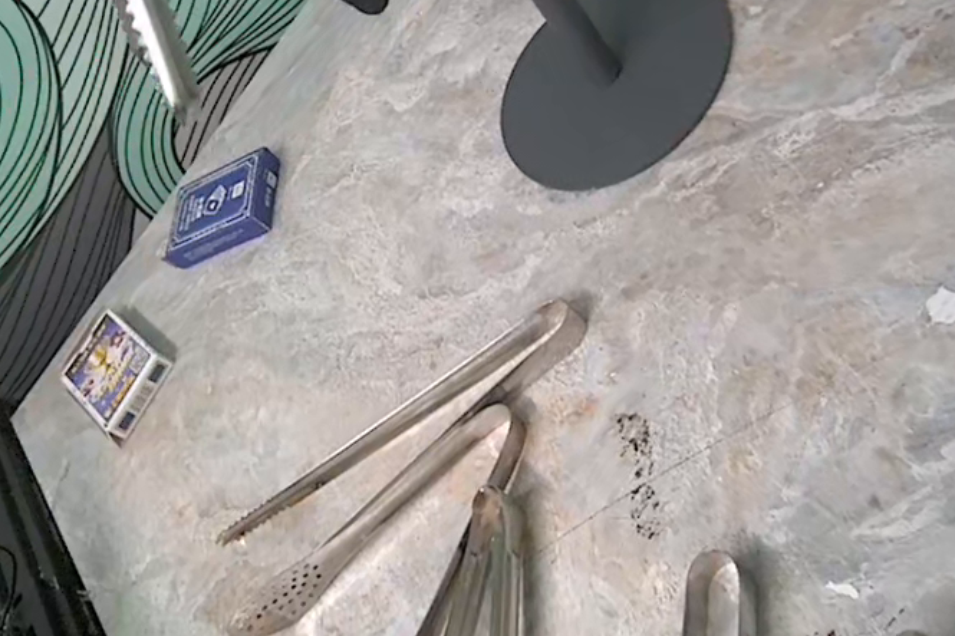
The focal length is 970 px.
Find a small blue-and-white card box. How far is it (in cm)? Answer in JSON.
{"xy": [220, 211], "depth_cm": 69.9}
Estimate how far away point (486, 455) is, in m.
0.481
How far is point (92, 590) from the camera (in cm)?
61.0
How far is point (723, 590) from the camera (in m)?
0.384
